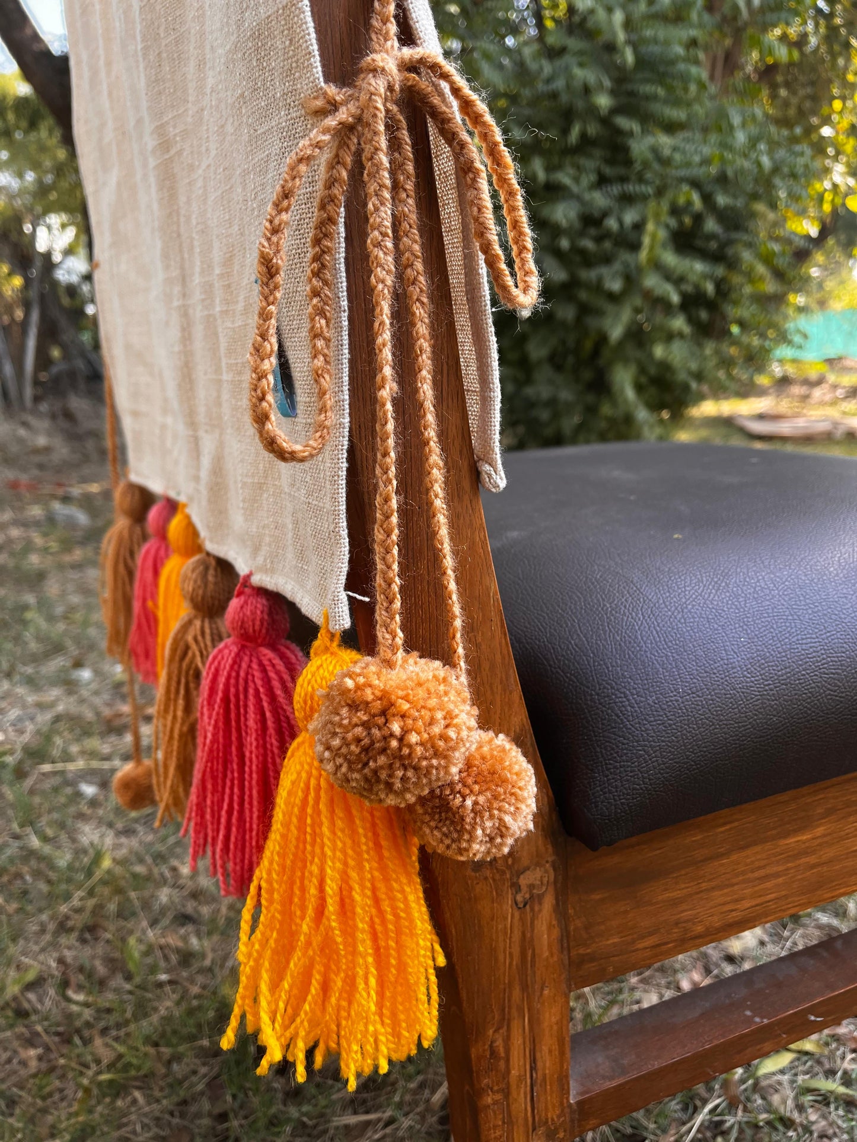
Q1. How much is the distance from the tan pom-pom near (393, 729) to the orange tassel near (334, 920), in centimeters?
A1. 7.7 cm

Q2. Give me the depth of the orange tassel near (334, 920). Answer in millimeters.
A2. 300 mm

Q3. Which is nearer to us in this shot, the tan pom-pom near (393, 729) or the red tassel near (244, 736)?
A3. the tan pom-pom

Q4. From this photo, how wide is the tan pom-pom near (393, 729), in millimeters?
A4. 46 mm

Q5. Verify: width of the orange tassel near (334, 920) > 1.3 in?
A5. yes

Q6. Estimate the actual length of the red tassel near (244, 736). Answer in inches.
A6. 4.9 in

